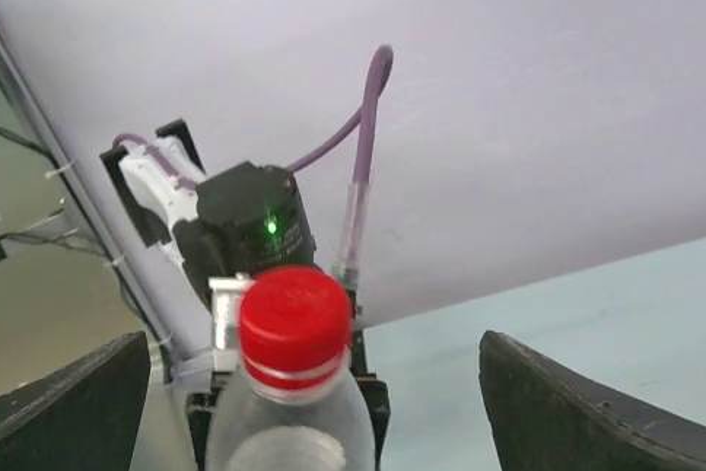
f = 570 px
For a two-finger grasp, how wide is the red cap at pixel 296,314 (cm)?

Just about 3 centimeters.

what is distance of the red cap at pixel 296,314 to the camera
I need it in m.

Maybe 0.15 meters.

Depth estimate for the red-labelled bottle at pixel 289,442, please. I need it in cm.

The red-labelled bottle at pixel 289,442 sits about 18 centimeters away.

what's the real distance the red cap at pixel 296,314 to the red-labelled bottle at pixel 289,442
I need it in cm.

Roughly 5 centimeters in a straight line.

